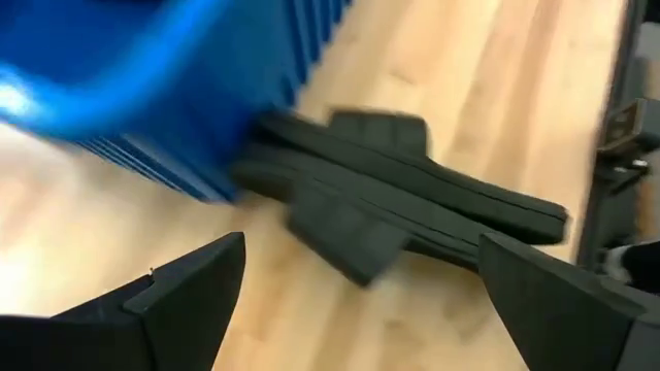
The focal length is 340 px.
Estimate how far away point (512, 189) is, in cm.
32.9
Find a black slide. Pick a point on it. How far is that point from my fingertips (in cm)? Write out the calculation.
Where the fingertips would meet: pixel (363, 247), depth ~ 11.0 cm
Black slide: pixel (526, 216), depth ~ 23.7 cm
Ahead = object depth - fingertip depth = 23.7 - 11.0 = 12.7 cm
Right of the fingertips ~ 12.8 cm
Down from the fingertips ~ 0.1 cm
Total distance = sqrt(ahead**2 + right**2 + down**2) = sqrt(12.7**2 + 12.8**2 + 0.1**2) = 18.0 cm
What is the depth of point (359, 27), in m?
0.395
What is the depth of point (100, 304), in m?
0.061
